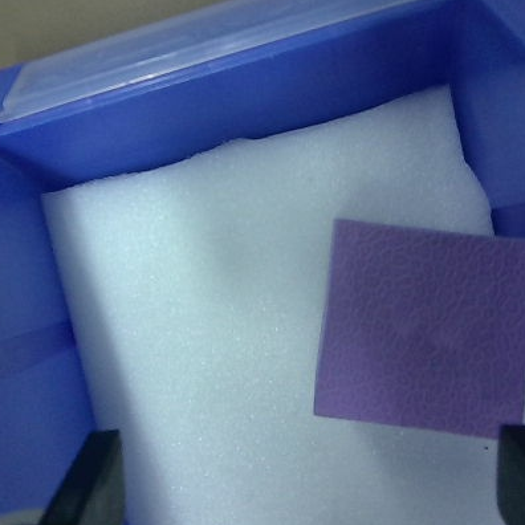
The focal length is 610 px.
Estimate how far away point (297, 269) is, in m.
0.25
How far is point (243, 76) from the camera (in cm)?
21.9
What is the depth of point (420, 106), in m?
0.24
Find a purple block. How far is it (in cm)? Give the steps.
Location: (430, 321)
Endpoints: (416, 426), (439, 232)
Apparent span = √((439 − 416)² + (426 − 232)²) = 195 px
Physical span ≈ 5.7 cm
Distance from the camera = focal length × physical span ÷ apparent span = 610 × 5.7 ÷ 195 = 17.8 cm
